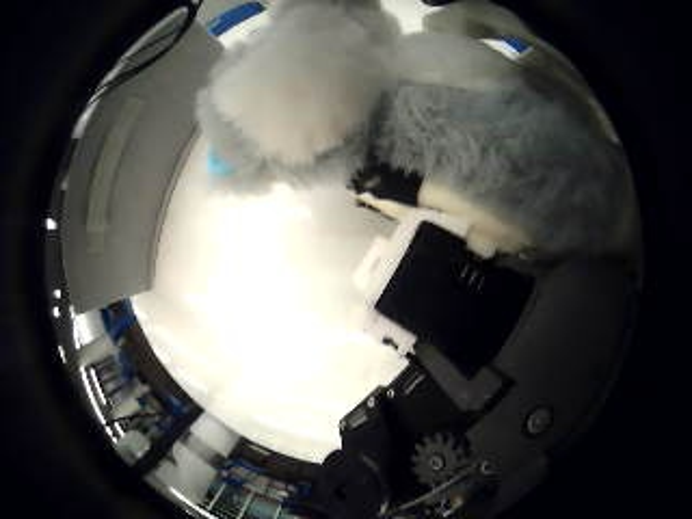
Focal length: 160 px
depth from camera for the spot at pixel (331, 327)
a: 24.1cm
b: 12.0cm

b: 12.0cm

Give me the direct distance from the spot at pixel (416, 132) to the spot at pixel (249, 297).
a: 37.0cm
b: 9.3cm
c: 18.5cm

c: 18.5cm

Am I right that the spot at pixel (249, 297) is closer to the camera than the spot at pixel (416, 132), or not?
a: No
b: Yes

a: No

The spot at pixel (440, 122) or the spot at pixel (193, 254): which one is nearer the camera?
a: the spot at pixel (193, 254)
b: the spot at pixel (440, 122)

b: the spot at pixel (440, 122)

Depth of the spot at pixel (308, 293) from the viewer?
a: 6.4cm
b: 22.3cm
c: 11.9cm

c: 11.9cm

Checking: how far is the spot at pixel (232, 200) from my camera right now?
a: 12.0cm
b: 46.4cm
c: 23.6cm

a: 12.0cm

